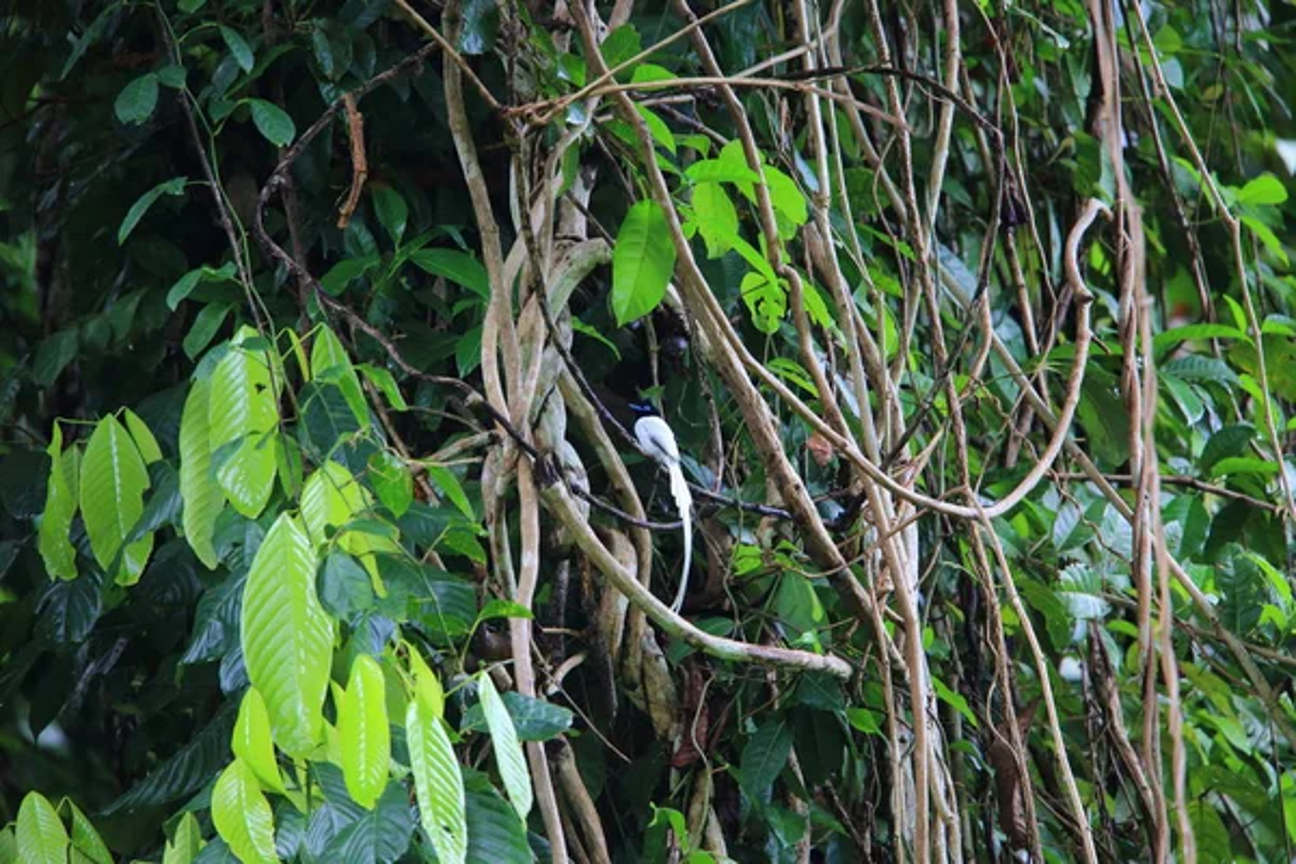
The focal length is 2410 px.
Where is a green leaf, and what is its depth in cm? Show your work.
Position in the image: (288, 636)
Edge pixels: (279, 517), (297, 757)
Apparent size = sqrt((297 - 279)**2 + (757 - 517)**2) = 241 px
True size ~ 30.0 cm
Distance from the camera = focal length * true size / apparent size = 2410 * 30.0 / 241 = 300.0 cm
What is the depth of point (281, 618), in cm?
301.1
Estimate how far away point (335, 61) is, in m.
4.13
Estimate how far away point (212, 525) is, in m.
3.38
